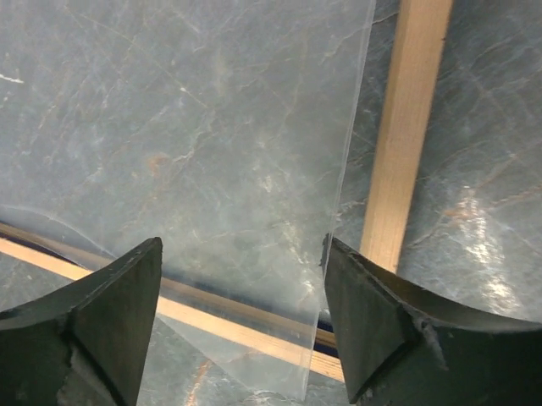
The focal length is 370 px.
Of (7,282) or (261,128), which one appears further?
(7,282)

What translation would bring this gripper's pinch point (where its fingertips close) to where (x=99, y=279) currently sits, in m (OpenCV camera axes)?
(-0.034, 0.003, -0.054)

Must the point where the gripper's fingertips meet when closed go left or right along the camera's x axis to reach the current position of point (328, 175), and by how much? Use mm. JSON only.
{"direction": "right", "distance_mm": 43}

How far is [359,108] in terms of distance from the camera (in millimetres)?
185

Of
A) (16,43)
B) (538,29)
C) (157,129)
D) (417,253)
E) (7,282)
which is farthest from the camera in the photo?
(7,282)

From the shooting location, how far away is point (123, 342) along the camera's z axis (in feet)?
0.325

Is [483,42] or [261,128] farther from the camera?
[261,128]

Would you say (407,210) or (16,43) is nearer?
(407,210)

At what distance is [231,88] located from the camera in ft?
0.680

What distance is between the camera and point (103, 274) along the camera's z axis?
0.326 feet

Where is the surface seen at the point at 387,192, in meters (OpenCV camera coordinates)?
(0.057, -0.005, 0.184)

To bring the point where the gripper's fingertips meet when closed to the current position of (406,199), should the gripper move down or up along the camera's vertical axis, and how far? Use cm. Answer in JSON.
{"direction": "up", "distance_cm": 1.9}

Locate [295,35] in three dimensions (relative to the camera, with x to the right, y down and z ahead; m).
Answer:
(0.012, -0.085, 0.187)

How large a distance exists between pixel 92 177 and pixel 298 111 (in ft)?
0.552

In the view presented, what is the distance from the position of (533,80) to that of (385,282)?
0.401 feet

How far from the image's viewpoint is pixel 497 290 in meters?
0.186

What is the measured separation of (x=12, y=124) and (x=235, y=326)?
0.807 feet

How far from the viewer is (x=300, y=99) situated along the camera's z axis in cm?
19.5

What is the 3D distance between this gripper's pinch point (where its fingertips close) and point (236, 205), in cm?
8.1

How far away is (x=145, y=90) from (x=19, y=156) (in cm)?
15.2

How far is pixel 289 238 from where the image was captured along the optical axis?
0.221 meters

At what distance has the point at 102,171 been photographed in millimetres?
263

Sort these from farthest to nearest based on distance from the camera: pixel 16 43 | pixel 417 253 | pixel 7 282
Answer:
pixel 7 282
pixel 16 43
pixel 417 253

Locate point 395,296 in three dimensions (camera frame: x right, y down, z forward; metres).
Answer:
(0.029, 0.022, 0.088)

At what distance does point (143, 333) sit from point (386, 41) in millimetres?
161

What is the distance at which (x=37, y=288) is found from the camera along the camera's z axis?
1.117 feet

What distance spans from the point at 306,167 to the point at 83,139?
170 mm
